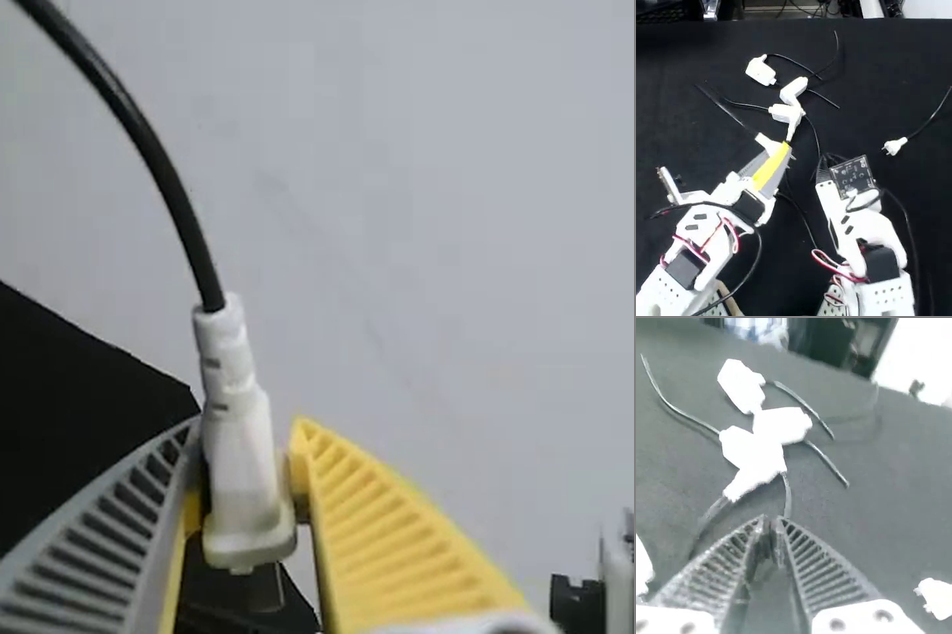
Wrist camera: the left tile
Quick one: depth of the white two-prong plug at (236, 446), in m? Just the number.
0.112

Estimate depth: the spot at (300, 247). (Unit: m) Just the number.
0.666

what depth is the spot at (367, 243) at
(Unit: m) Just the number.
0.660

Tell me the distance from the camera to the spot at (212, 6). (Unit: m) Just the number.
0.659

